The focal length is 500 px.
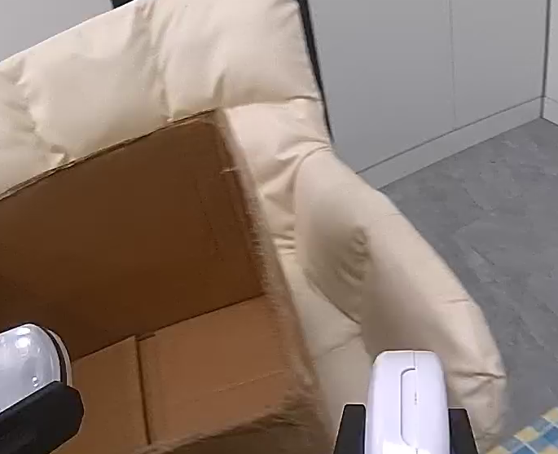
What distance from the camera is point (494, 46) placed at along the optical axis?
1244 mm

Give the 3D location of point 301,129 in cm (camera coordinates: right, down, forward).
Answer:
(2.2, -10.7, 54.6)

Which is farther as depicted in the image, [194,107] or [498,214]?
[498,214]

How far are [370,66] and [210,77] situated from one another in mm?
677

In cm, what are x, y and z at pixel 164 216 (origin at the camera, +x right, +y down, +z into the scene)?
(-10.3, -1.1, 44.1)

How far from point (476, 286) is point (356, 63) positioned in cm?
57.6

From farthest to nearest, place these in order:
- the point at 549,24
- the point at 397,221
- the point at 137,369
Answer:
the point at 549,24
the point at 137,369
the point at 397,221

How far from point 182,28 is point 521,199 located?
0.975 meters

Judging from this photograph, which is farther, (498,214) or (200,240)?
(498,214)

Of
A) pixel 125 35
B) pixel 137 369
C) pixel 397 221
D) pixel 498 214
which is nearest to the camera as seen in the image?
pixel 397 221

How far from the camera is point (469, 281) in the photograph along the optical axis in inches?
40.06

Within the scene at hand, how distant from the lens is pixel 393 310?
0.367 meters

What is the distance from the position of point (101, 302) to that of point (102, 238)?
78 millimetres

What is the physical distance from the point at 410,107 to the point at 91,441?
3.589 ft

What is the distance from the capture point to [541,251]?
1028 mm

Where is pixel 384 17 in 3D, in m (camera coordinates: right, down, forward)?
(0.219, -0.491, 1.077)

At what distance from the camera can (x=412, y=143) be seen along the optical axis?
1.311 m

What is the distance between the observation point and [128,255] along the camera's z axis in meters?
0.455

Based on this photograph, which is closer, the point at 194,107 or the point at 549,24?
the point at 194,107

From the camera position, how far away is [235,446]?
0.191 m

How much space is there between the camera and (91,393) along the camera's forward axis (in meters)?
0.478

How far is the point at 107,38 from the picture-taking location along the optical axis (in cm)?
55.2
